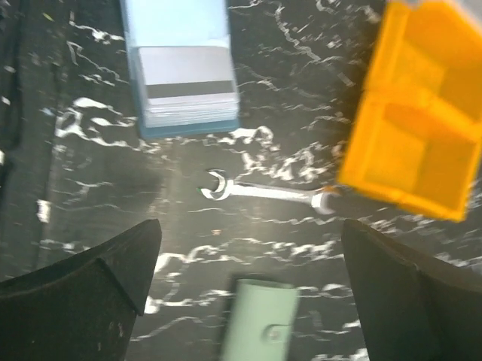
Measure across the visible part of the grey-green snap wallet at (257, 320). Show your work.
Actual size ~ 8.4 cm
Opposite edges: (222, 313), (292, 328)
Size in the image = sqrt((292 - 222)**2 + (328 - 313)**2) = 72 px
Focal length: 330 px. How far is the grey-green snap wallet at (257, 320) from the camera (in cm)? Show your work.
Depth = focal length * actual size / size in the image = 330 * 8.4 / 72 = 38.5 cm
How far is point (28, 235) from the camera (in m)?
0.288
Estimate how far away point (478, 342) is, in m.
0.060
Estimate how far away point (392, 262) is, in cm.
9.5
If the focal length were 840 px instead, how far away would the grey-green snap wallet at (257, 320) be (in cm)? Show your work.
Depth = focal length * actual size / size in the image = 840 * 8.4 / 72 = 98.0 cm
